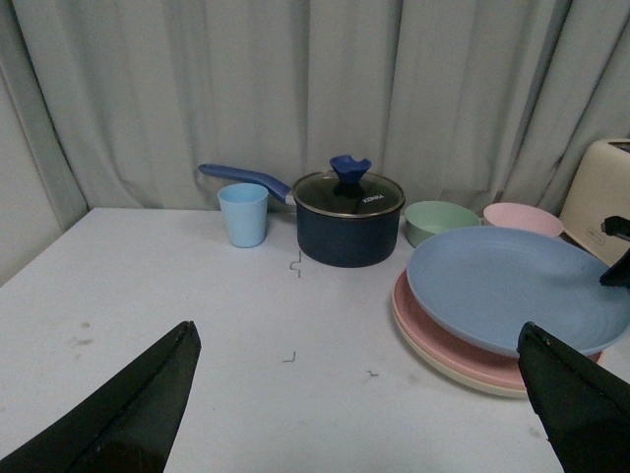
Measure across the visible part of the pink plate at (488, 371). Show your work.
Actual size: about 15.7 cm
Opposite edges: (392, 297), (517, 396)
Apparent size = sqrt((517 - 392)^2 + (396 - 297)^2) = 159 px
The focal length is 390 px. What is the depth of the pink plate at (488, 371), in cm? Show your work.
Depth = focal length * actual size / apparent size = 390 * 15.7 / 159 = 38.5 cm
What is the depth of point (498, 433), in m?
0.353
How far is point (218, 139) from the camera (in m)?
0.628
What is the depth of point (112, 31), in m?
0.544
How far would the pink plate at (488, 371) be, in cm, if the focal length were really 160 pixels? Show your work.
Depth = focal length * actual size / apparent size = 160 * 15.7 / 159 = 15.8 cm
